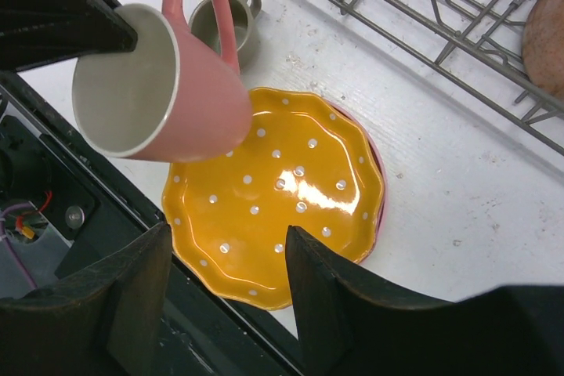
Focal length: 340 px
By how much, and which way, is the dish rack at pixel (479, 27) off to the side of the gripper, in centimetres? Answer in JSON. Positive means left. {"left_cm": -22.5}
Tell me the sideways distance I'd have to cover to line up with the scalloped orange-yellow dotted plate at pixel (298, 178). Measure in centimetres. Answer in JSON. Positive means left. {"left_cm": -6.1}
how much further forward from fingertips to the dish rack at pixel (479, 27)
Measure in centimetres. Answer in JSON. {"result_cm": 22.3}
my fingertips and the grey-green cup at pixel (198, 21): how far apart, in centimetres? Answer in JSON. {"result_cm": 27.0}
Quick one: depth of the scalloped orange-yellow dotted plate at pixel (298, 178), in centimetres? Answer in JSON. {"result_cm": 30.9}
